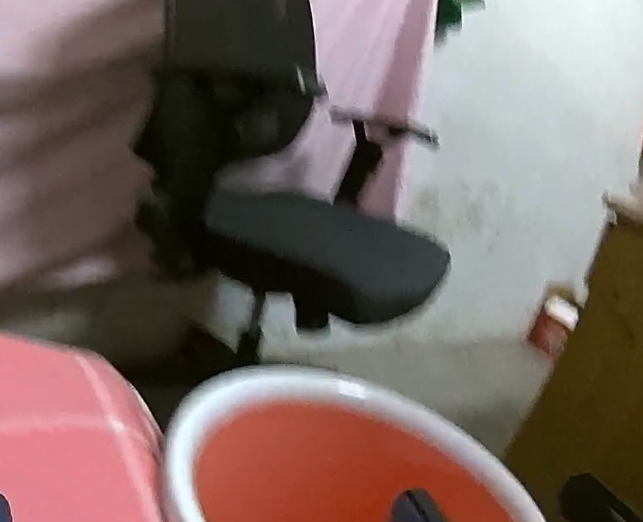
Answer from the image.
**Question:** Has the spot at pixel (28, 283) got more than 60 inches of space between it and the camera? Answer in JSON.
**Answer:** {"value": false}

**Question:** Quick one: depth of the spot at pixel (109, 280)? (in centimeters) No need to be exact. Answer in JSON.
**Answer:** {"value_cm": 108}

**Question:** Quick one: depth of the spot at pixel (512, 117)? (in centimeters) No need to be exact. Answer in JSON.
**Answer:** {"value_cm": 164}

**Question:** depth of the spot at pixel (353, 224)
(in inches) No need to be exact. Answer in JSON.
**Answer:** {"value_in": 35}

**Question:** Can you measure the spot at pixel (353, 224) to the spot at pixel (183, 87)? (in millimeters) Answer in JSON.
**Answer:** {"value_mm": 400}

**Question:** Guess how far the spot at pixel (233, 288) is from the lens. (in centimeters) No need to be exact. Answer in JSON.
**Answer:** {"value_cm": 128}

